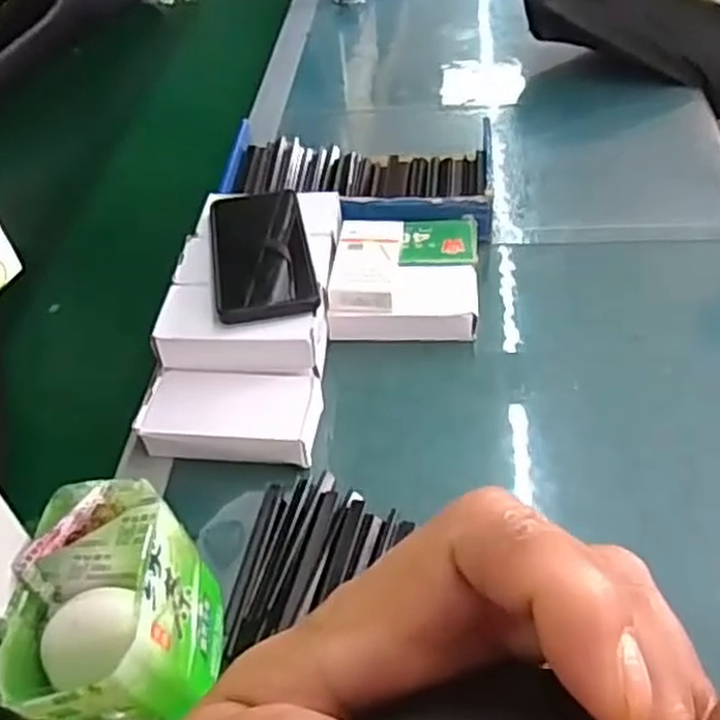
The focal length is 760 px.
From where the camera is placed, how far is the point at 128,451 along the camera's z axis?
1.891ft

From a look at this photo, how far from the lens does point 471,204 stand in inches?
27.74

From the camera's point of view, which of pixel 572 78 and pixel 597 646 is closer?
pixel 597 646

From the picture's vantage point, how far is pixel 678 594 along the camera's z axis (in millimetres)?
485

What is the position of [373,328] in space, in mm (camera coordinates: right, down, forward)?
(12, -26, 633)

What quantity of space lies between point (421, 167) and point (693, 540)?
18.26 inches

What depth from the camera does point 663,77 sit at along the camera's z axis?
95.7cm

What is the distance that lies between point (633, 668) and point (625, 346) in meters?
0.544

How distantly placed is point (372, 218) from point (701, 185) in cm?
37.5

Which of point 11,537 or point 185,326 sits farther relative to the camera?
point 185,326

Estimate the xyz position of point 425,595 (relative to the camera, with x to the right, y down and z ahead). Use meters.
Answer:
(0.011, 0.041, 0.133)

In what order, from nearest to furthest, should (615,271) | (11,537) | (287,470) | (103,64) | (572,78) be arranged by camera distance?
(11,537) → (287,470) → (615,271) → (572,78) → (103,64)

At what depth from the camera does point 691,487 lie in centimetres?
52.6

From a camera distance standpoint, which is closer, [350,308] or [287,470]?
[287,470]

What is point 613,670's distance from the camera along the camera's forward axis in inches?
4.52

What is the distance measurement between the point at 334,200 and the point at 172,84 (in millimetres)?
551

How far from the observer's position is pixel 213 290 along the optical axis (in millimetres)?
607

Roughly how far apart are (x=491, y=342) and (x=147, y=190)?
1.801ft

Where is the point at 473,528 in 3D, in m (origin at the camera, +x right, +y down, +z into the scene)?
(0.019, 0.029, 0.129)

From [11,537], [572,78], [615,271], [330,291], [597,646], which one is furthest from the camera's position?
[572,78]

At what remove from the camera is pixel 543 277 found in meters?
0.693

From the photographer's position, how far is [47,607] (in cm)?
37.5

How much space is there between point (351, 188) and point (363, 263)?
6.25 inches
